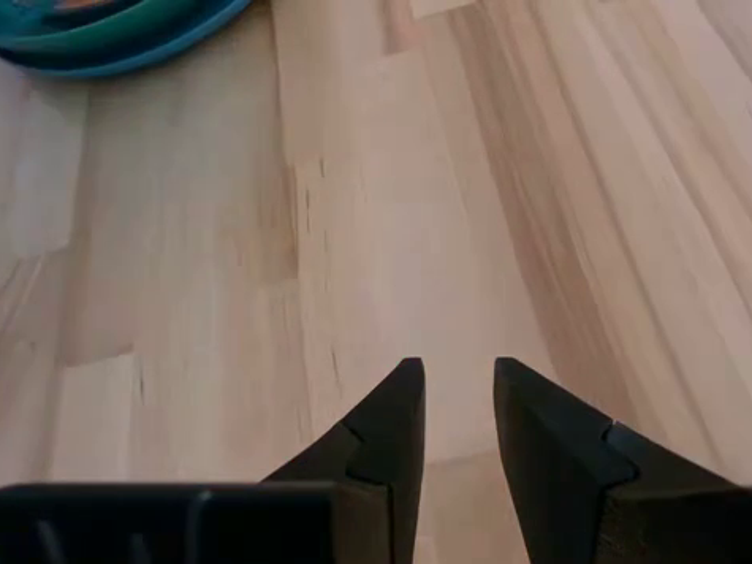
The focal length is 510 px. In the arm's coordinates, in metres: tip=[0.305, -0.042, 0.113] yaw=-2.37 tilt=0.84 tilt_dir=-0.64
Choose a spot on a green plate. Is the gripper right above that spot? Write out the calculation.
Green plate: at (92, 38)
Going straight down, the gripper lands at: (492, 457)
Offset right in the picture ~ -0.232 m
Offset up in the picture ~ 0.252 m
Picture right, in the arm's axes = (cos(yaw), sin(yaw)) = (cos(-2.37), sin(-2.37)) = (-0.717, -0.697)
Picture up, in the arm's axes = (-sin(yaw), cos(yaw)) = (0.697, -0.717)
Move = offset right * picture right + offset up * picture up = -0.232 * (-0.717, -0.697) + 0.252 * (0.697, -0.717) = (0.342, -0.019) m
Target = tip + move = (0.305, -0.042) + (0.342, -0.019) = (0.647, -0.061) m
Length of the move = sqrt(0.342**2 + (-0.019)**2) = 0.343 m
Lined up (within 0.02 m)? 0.343 >= 0.02, so no
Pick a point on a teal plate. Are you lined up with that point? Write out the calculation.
Teal plate: at (155, 48)
Going straight down, the gripper lands at: (492, 457)
Offset right in the picture ~ -0.199 m
Offset up in the picture ~ 0.255 m
Picture right, in the arm's axes = (cos(yaw), sin(yaw)) = (cos(-2.37), sin(-2.37)) = (-0.717, -0.697)
Picture up, in the arm's axes = (-sin(yaw), cos(yaw)) = (0.697, -0.717)
Move = offset right * picture right + offset up * picture up = -0.199 * (-0.717, -0.697) + 0.255 * (0.697, -0.717) = (0.320, -0.044) m
Target = tip + move = (0.305, -0.042) + (0.320, -0.044) = (0.625, -0.086) m
Length of the move = sqrt(0.320**2 + (-0.044)**2) = 0.323 m
Lined up (within 0.02 m)? 0.323 >= 0.02, so no
